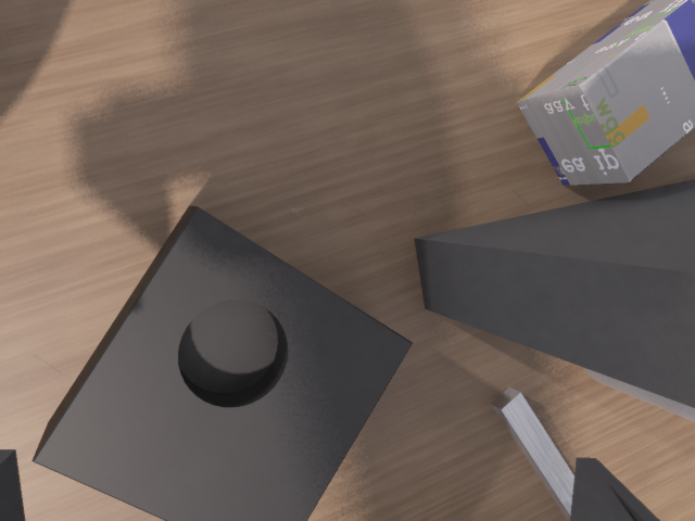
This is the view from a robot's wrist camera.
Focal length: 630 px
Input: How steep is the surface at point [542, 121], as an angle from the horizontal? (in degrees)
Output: 90
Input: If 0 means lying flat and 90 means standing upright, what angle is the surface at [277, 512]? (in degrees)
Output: 0
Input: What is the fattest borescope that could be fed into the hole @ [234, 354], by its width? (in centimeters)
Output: 3
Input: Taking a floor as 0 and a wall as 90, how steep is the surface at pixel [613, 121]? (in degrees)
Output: 0
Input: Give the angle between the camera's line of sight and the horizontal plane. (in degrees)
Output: 71
